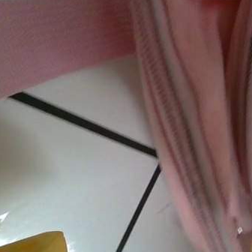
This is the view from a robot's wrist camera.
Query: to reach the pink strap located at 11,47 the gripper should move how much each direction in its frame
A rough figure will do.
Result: 46 mm left; 57 mm up; 28 mm forward.
